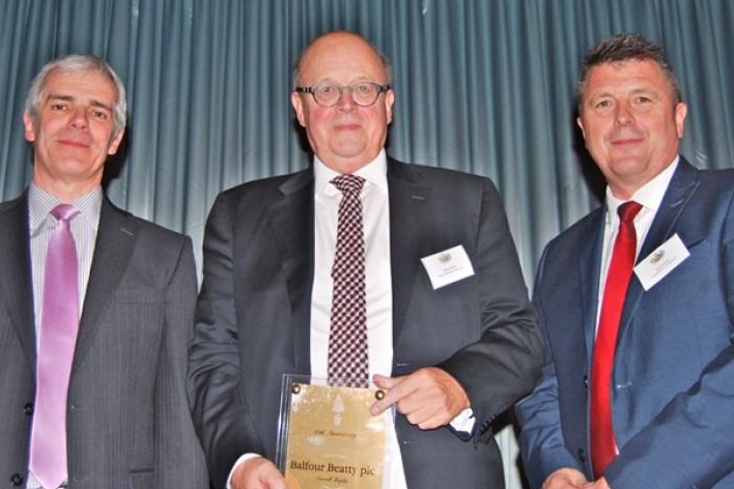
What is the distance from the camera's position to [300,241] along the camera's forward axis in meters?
2.47

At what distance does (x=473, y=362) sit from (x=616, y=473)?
477 millimetres

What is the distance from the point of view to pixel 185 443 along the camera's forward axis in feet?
8.24

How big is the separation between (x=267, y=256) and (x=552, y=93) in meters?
2.13

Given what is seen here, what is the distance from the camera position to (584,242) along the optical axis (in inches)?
110

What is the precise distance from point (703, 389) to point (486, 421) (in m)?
0.58

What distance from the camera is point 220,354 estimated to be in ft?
7.85

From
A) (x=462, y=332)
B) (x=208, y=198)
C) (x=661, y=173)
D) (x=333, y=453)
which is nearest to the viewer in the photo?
(x=333, y=453)

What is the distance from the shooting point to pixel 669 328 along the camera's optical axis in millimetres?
2250

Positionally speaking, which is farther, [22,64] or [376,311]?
[22,64]

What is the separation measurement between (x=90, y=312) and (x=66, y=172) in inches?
23.1

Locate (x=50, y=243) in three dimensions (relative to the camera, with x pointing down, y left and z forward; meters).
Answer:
(0.00, 1.09, 2.62)

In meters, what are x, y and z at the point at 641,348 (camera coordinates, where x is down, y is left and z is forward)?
(0.31, -0.82, 2.30)

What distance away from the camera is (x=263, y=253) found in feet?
8.13

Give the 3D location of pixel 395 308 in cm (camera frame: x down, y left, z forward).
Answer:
(19, -8, 227)

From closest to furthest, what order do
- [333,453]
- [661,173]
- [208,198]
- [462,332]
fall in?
[333,453] < [462,332] < [661,173] < [208,198]

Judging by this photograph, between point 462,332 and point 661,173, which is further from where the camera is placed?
point 661,173

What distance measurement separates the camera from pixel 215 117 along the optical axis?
3885 millimetres

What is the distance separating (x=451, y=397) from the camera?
2.02 m

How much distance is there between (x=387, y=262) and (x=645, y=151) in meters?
1.02

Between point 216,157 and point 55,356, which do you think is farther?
point 216,157

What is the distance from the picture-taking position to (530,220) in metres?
3.82

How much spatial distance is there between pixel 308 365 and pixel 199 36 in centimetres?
237
